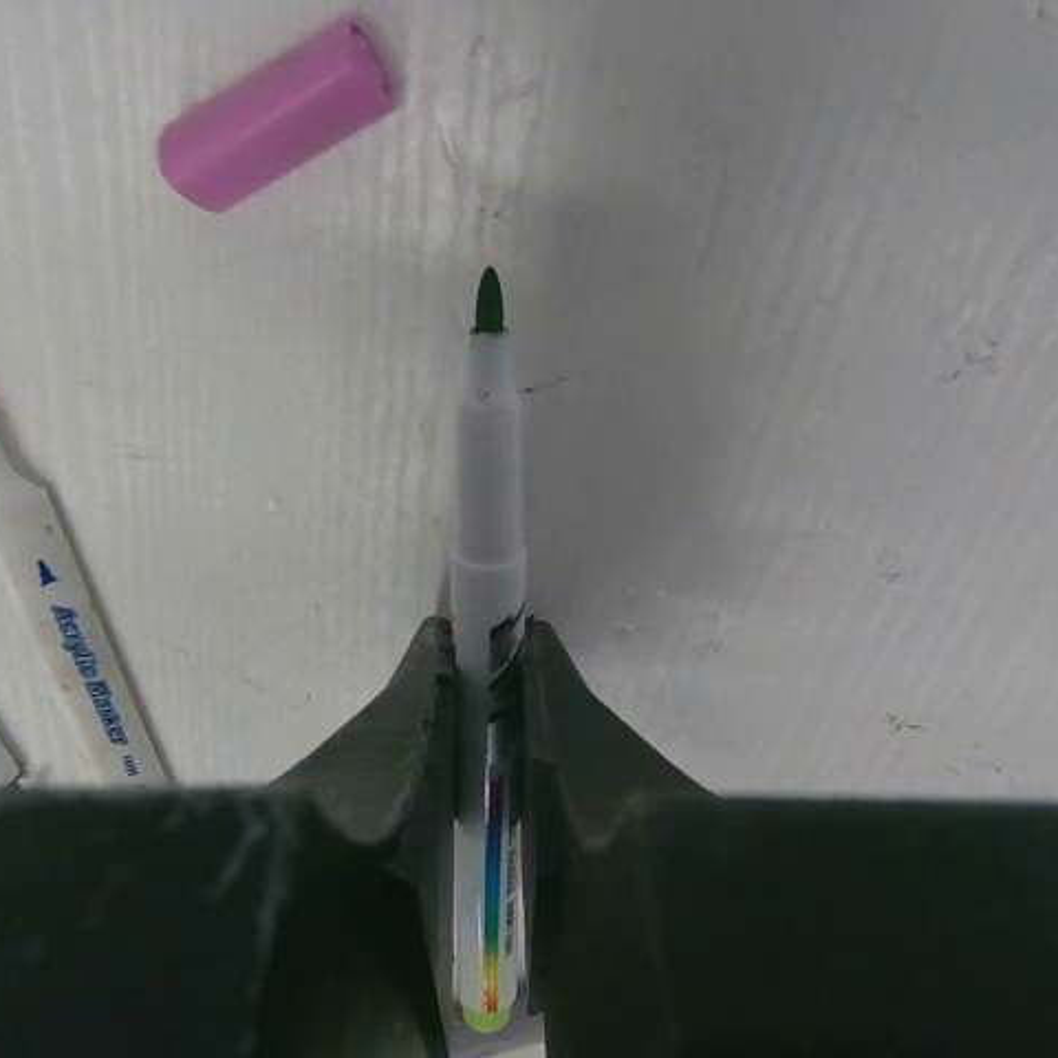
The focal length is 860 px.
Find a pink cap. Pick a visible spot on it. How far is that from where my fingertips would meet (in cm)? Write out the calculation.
Where the fingertips would meet: at (493, 637), depth ~ 14.9 cm
Pink cap: at (274, 115), depth ~ 10.8 cm
Forward = object depth - fingertip depth = 10.8 - 14.9 = -4.1 cm
Right of the fingertips ~ -2.7 cm
Down from the fingertips ~ -7.1 cm
Total distance = sqrt(forward**2 + right**2 + down**2) = sqrt((-4.1)**2 + (-2.7)**2 + (-7.1)**2) = 8.6 cm
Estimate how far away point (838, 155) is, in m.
0.110
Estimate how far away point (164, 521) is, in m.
0.150
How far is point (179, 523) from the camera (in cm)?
15.0
